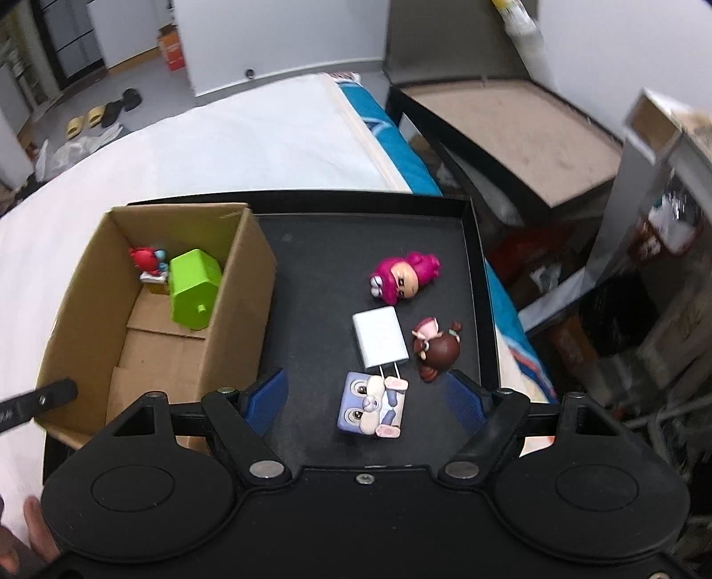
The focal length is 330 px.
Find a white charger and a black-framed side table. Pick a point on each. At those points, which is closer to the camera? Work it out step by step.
White charger: pixel (379, 339), depth ≈ 26.9 cm
Black-framed side table: pixel (512, 129), depth ≈ 49.4 cm
Comparison: 26.9 < 49.4
Closer to the camera: white charger
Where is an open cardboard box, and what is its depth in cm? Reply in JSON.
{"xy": [240, 312], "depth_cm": 21.9}
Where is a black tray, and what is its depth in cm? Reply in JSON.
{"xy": [472, 250], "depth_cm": 31.9}
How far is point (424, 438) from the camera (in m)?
0.25
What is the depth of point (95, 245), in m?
0.22
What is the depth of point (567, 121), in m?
0.55
